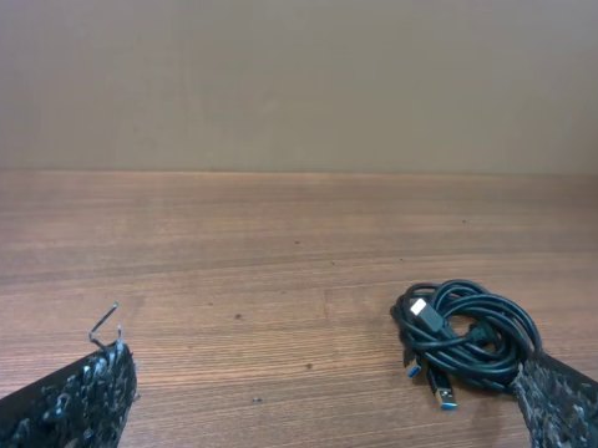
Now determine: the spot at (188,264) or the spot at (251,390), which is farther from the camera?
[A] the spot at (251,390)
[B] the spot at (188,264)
[B] the spot at (188,264)

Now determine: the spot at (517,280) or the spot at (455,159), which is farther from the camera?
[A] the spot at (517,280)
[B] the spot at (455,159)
[B] the spot at (455,159)

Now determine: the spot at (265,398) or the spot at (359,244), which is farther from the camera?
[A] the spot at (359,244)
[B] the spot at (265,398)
[A] the spot at (359,244)

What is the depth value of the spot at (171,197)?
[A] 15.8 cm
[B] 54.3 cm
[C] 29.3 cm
[B] 54.3 cm

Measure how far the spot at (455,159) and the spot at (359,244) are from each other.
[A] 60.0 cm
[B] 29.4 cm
[B] 29.4 cm

